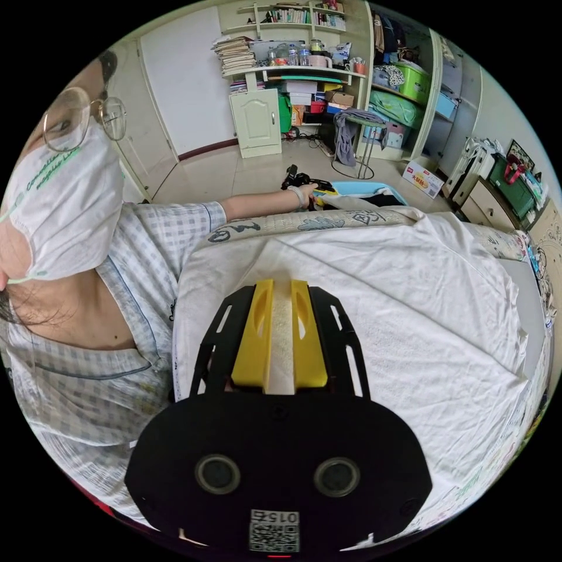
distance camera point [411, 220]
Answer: Estimated at 0.27 m.
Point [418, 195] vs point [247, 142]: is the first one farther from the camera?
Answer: no
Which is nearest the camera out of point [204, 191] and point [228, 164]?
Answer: The closer one is point [204, 191].
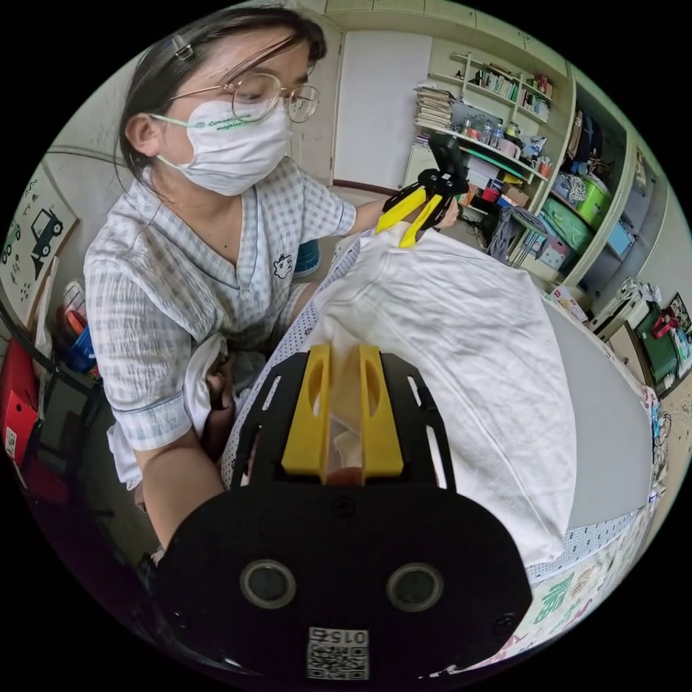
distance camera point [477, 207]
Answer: Estimated at 1.76 m.
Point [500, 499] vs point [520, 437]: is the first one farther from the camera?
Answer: no
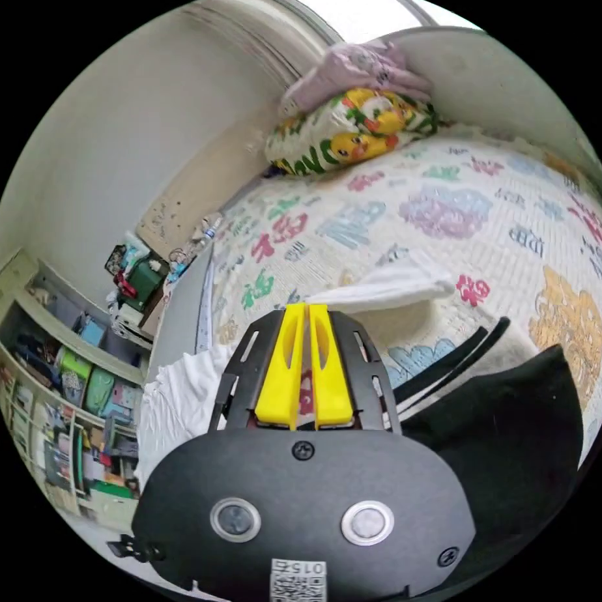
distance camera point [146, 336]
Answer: Estimated at 1.80 m.
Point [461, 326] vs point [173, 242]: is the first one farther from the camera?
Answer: no
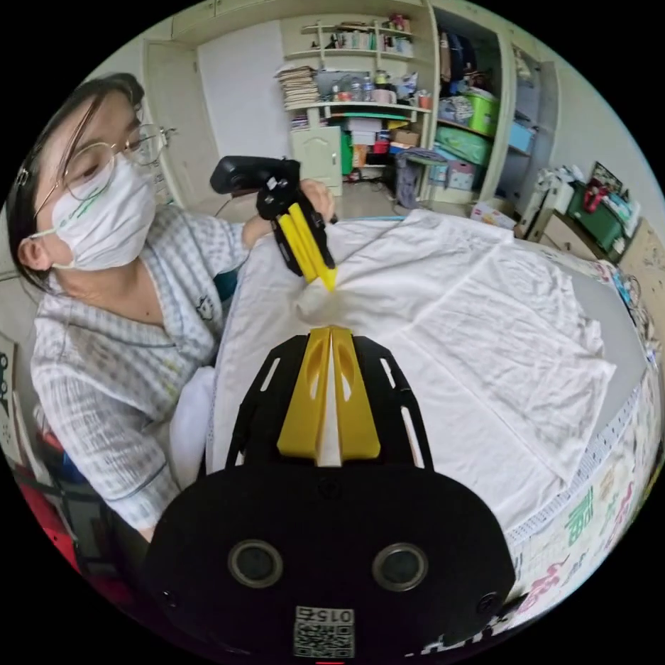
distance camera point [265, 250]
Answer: Estimated at 0.40 m.
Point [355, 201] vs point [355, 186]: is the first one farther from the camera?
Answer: no
